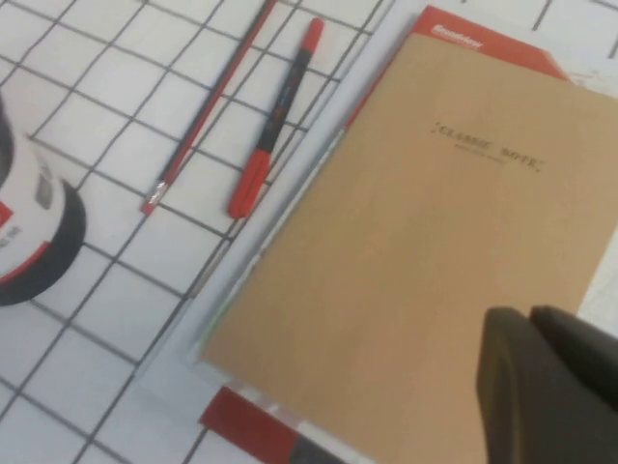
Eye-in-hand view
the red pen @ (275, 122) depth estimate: 35 cm
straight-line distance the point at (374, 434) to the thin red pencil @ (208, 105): 22 cm
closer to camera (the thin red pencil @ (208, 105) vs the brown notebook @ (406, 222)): the brown notebook
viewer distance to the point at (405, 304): 28 cm
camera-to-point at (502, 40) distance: 35 cm
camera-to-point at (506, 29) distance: 36 cm
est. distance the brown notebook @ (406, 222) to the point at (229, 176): 11 cm
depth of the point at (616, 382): 9 cm
